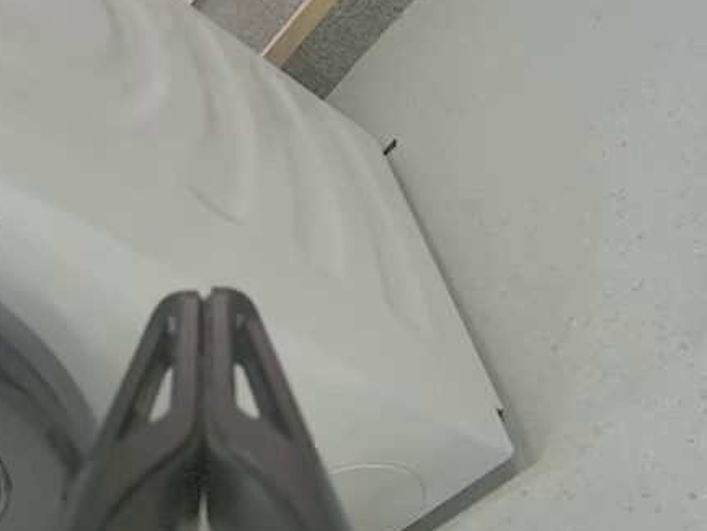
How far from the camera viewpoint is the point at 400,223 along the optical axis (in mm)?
781

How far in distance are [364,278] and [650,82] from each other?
0.317 meters

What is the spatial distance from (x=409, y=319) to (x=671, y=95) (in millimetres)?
295

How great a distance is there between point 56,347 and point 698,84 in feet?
1.798

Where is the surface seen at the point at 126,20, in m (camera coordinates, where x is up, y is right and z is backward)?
(0.202, -0.186, -0.625)

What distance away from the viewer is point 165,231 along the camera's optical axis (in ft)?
1.528

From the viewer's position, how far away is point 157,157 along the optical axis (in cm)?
51.6

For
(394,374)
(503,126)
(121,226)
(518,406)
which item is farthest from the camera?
(503,126)

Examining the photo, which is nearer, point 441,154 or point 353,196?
point 353,196

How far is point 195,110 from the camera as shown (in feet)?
1.999

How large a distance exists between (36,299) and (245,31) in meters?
0.773

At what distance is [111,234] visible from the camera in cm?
42.4

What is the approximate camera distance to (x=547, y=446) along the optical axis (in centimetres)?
64.4

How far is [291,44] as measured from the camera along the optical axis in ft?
3.483

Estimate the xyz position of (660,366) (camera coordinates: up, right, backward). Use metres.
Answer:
(-0.068, 0.209, -0.609)

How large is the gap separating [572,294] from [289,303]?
27.4 cm

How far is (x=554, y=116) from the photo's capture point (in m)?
0.799

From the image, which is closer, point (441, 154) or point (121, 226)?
point (121, 226)

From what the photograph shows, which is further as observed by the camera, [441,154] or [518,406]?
[441,154]

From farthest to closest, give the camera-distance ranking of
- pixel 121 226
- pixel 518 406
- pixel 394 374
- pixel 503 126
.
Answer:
pixel 503 126
pixel 518 406
pixel 394 374
pixel 121 226

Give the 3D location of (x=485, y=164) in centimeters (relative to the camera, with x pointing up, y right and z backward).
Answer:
(10.4, 12.9, -83.7)

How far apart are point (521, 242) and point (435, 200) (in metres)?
0.135

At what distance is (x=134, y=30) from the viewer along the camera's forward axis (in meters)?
0.622
